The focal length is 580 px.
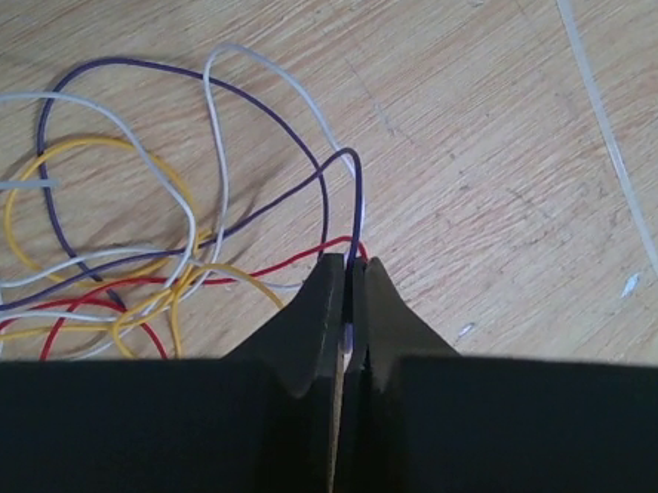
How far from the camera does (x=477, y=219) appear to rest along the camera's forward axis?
270 millimetres

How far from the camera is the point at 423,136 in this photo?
0.245m

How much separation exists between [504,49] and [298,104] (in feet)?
0.313

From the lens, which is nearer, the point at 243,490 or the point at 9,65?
the point at 243,490

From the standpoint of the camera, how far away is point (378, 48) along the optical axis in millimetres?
225

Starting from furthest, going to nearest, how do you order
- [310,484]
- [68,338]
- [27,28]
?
[68,338]
[27,28]
[310,484]

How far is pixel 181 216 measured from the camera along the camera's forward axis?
0.729 ft

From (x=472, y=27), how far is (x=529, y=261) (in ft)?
0.393

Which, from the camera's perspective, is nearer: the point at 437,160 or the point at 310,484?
the point at 310,484

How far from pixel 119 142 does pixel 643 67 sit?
0.244 metres

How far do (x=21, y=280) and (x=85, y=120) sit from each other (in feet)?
0.192

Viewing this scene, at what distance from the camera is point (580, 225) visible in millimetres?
293

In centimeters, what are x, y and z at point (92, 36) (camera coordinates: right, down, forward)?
(-7.9, -7.0, 19.0)

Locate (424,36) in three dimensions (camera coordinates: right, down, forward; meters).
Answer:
(0.039, -0.085, 0.230)

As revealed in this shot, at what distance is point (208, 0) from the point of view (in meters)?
0.198

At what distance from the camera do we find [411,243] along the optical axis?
10.28 inches

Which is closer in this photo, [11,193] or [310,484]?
[310,484]

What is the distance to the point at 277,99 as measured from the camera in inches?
8.62

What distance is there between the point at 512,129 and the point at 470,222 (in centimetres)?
4.7

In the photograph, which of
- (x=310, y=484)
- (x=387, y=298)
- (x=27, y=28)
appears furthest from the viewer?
(x=27, y=28)

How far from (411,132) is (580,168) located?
9.7cm

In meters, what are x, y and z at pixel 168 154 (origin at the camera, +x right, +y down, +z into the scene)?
(-0.059, -0.034, 0.213)

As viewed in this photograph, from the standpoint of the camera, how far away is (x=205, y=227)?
227 millimetres
